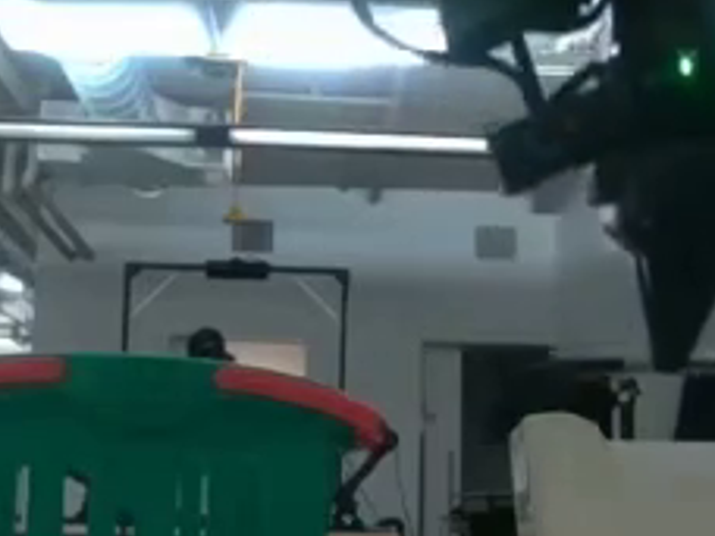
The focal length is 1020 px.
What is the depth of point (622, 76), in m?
0.44
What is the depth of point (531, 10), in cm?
45.1
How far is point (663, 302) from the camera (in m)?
0.47
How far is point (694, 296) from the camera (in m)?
0.46
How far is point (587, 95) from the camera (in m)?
0.45
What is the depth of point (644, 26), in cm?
43.8
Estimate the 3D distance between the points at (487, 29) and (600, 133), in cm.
7.2
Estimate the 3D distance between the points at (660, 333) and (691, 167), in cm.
10.9
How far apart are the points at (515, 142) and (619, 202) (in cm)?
8.4
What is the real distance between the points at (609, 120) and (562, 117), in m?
0.03
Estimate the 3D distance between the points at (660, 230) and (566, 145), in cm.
5.4
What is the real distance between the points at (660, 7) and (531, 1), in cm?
5.4
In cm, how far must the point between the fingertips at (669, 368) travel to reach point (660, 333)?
2.2
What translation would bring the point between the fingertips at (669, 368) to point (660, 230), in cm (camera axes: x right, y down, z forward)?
-2.0, -5.7, -4.7
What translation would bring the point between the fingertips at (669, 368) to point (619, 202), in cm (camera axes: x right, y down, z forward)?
-2.2, -8.0, 0.7
